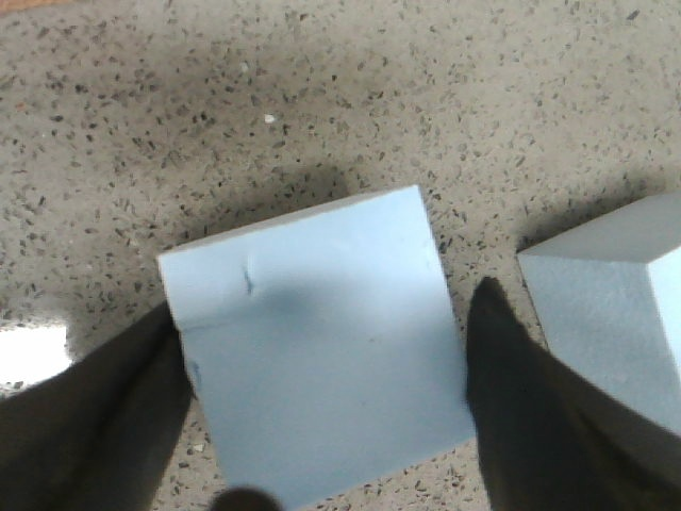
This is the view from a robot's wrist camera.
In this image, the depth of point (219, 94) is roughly 0.162 m.
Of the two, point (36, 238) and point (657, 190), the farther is point (657, 190).
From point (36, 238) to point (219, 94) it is 0.067 m.
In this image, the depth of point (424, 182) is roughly 0.178 m.
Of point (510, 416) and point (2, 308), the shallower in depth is point (510, 416).
